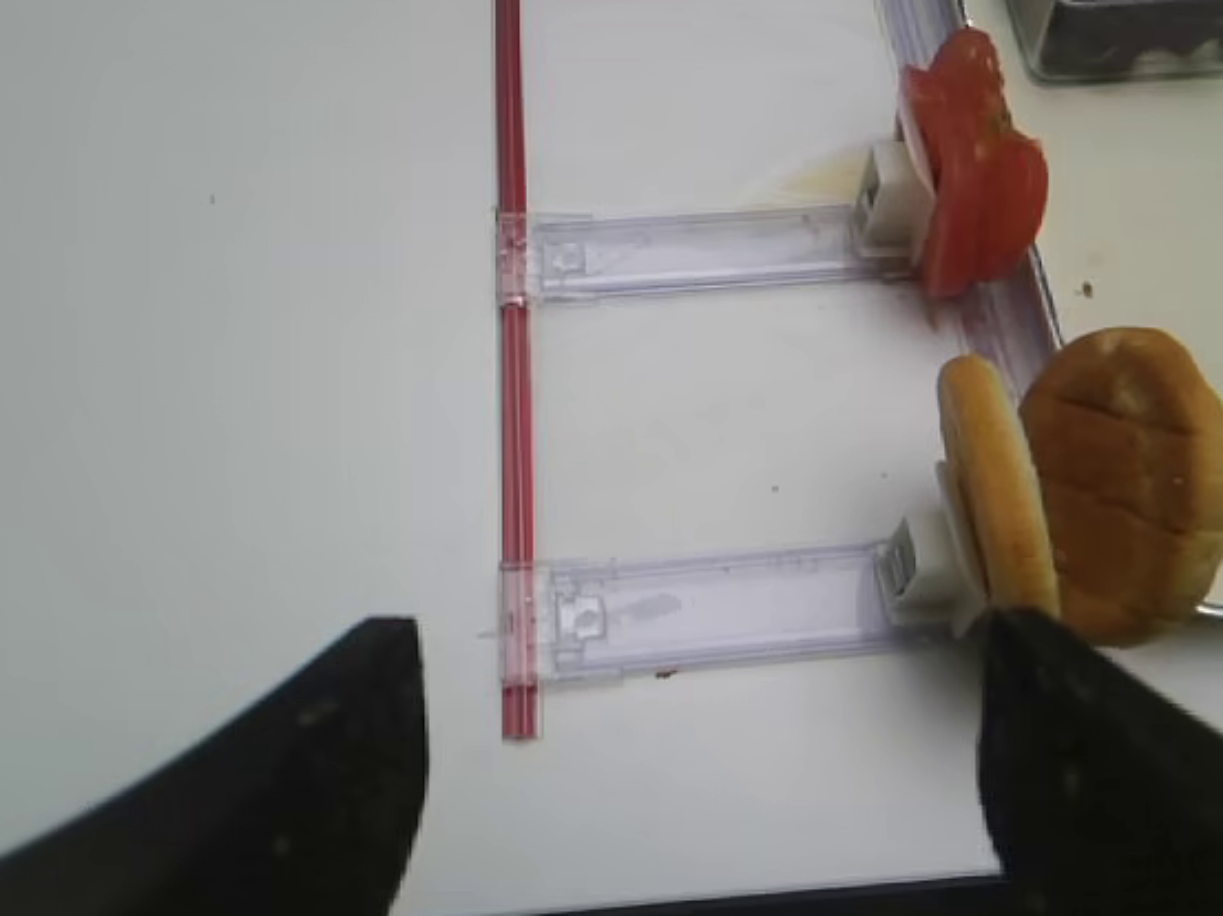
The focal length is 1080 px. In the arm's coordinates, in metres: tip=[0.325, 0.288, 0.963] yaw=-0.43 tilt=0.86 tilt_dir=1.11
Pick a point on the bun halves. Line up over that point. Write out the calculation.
Bun halves: at (1115, 481)
Spot straight below the gripper: (670, 886)
Offset right in the image ~ 0.116 m
Offset up in the image ~ 0.094 m
Image right, in the arm's axes = (cos(yaw), sin(yaw)) = (cos(-0.43), sin(-0.43)) = (0.909, -0.417)
Image up, in the arm's axes = (-sin(yaw), cos(yaw)) = (0.417, 0.909)
Move = offset right * image right + offset up * image up = 0.116 * (0.909, -0.417) + 0.094 * (0.417, 0.909) = (0.145, 0.037) m
New position = tip + move = (0.325, 0.288) + (0.145, 0.037) = (0.470, 0.325) m
Length of the move = sqrt(0.145**2 + 0.037**2) = 0.150 m
Lined up before the move (within 0.02 m)? 0.150 >= 0.02, so no
